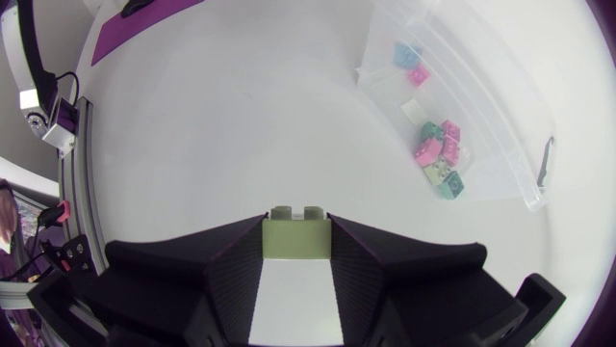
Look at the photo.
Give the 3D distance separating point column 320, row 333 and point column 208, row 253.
26.2 cm
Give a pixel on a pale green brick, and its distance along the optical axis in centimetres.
column 296, row 236, 9.7 cm
